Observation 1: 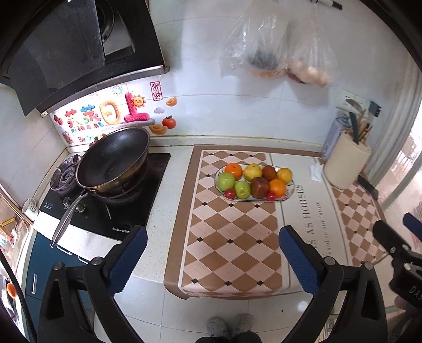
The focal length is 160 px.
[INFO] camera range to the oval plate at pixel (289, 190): 0.52 m
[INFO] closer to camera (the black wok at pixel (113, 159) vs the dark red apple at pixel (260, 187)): The dark red apple
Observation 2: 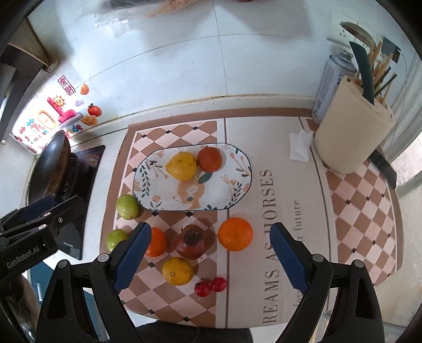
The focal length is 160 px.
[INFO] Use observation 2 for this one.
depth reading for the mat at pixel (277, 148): 0.39 m
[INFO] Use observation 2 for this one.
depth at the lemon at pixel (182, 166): 0.33 m
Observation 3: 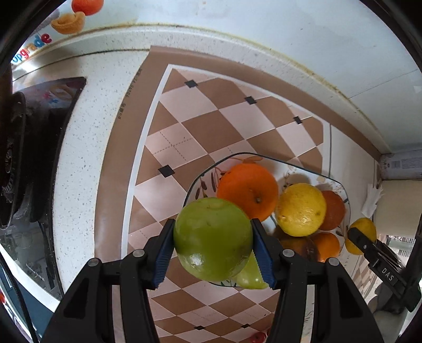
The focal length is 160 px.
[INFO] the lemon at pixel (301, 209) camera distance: 0.14 m
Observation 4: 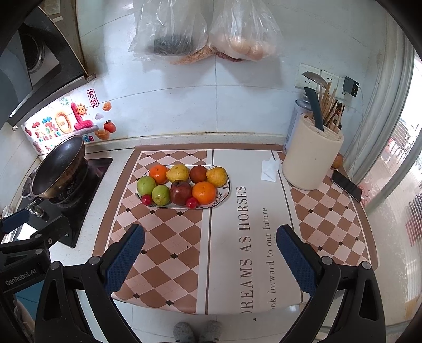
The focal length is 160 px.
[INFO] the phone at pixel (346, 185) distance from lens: 0.47 m
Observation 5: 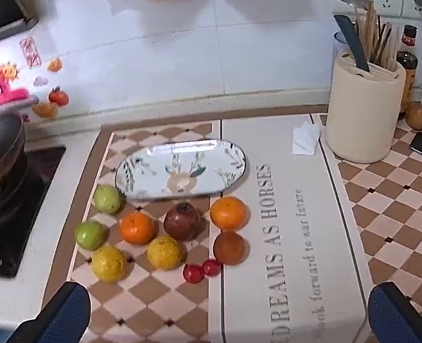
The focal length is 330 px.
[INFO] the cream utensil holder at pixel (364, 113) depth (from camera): 0.60 m
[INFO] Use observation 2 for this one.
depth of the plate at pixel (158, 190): 0.38 m
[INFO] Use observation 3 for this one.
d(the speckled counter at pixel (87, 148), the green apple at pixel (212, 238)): 0.20 m
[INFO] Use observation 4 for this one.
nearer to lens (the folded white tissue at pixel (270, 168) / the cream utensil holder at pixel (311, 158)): The cream utensil holder
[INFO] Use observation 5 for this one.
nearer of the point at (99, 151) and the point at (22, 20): The point at (22, 20)
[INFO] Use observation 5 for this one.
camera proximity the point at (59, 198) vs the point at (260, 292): The point at (260, 292)
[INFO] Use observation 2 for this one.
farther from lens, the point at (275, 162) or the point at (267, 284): The point at (275, 162)
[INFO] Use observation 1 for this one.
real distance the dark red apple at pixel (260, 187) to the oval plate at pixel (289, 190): 0.13 m
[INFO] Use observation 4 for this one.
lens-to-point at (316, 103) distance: 0.32 m
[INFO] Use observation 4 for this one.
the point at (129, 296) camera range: 0.29 m
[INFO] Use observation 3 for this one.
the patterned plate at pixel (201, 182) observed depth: 0.16 m
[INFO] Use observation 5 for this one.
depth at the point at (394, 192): 0.61 m
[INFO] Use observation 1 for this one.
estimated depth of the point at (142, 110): 0.60 m
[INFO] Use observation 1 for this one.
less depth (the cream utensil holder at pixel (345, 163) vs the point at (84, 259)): The point at (84, 259)
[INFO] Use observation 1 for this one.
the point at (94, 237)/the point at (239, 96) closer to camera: The point at (94, 237)
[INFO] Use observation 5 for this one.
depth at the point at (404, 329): 0.08 m
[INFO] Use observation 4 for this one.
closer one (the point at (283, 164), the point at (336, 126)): The point at (336, 126)
